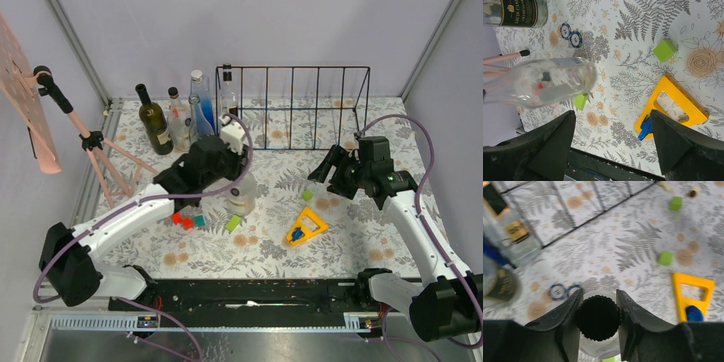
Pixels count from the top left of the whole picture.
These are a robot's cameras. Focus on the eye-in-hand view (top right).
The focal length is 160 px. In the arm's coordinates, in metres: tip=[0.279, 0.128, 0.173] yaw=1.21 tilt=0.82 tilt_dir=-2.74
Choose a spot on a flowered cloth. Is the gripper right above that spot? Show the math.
Flowered cloth: pixel (612, 115)
Where the gripper would land: (670, 79)
Gap right in the image ≈ -0.131 m
Gap up in the image ≈ -0.107 m
Image right, in the arm's axes = (cos(yaw), sin(yaw)) = (cos(1.21), sin(1.21)) = (0.353, 0.936)
Image up, in the arm's axes = (-sin(yaw), cos(yaw)) = (-0.936, 0.353)
Move = gap right × image right + gap up × image up = -0.131 × (0.353, 0.936) + (-0.107) × (-0.936, 0.353) = (0.054, -0.160) m
Goal = tip + move = (0.279, 0.128) + (0.054, -0.160) = (0.333, -0.032) m
Distance to move = √(0.054² + (-0.160)²) = 0.169 m
Lined up (within 0.02 m)? 0.169 ≥ 0.02, so no
